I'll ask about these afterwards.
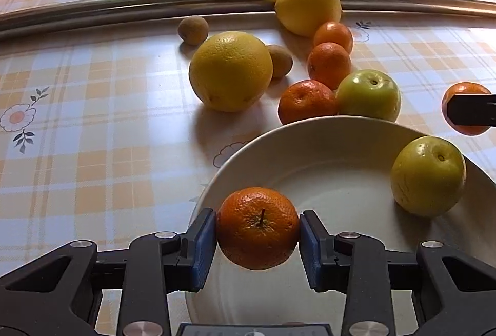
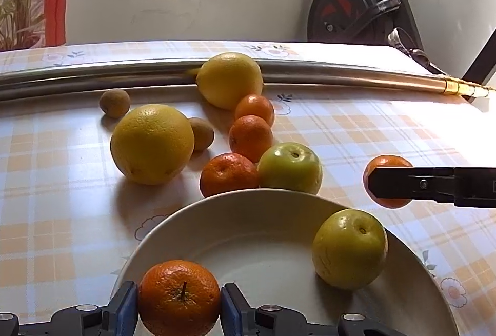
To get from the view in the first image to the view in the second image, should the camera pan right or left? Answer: right
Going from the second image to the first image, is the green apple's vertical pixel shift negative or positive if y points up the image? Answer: positive
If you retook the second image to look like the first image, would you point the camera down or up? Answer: down
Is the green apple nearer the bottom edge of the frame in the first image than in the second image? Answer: no
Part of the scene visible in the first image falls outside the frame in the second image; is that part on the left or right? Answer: left
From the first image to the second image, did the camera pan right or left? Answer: right
